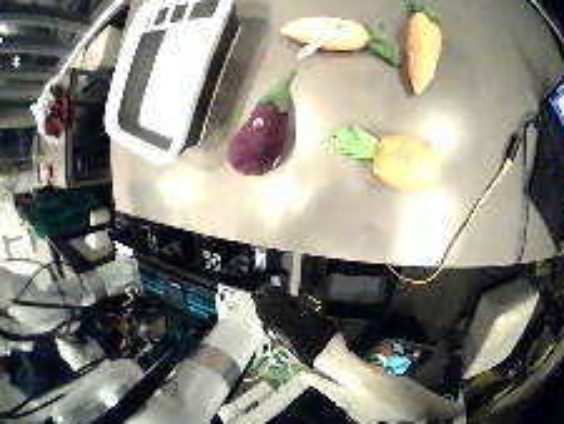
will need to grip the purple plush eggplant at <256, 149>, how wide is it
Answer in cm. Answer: Approximately 7.0 cm
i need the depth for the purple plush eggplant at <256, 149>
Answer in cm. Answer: Approximately 29.6 cm
